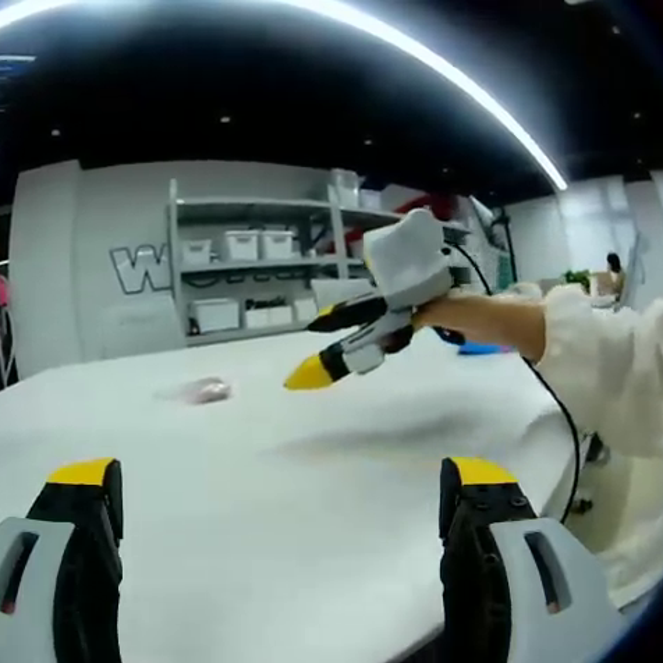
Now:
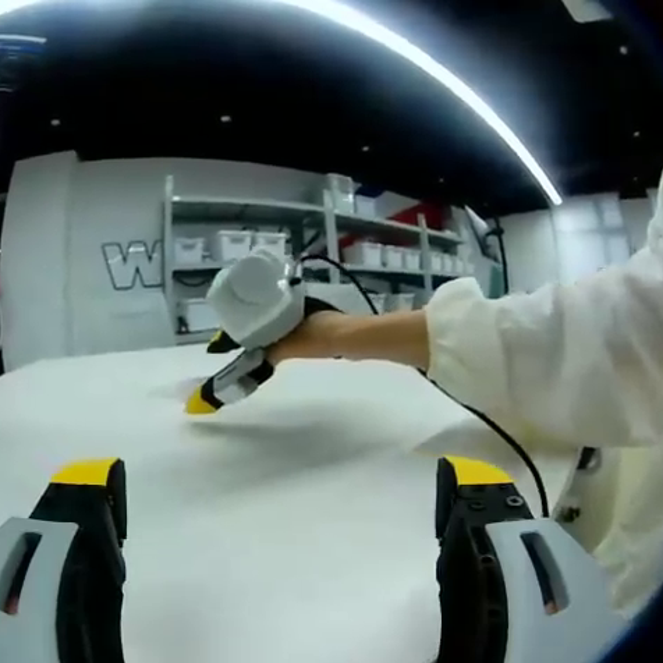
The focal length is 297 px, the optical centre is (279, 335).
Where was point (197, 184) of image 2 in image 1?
[201, 186]
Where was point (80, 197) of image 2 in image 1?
[85, 204]
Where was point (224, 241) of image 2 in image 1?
[232, 241]
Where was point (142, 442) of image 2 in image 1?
[149, 443]
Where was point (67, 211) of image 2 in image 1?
[73, 218]
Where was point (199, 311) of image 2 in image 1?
[210, 311]
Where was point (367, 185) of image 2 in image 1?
[371, 179]
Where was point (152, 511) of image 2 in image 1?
[159, 512]
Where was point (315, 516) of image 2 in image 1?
[321, 513]
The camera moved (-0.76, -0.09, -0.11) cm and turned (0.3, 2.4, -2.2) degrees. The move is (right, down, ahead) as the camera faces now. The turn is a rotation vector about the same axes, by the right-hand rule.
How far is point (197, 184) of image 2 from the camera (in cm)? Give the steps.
In image 1: (201, 186)
Lens distortion: too large to triangulate
Depth by eye ≈ 277.2 cm
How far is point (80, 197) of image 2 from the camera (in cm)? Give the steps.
In image 1: (85, 204)
Lens distortion: too large to triangulate
Depth by eye ≈ 219.4 cm
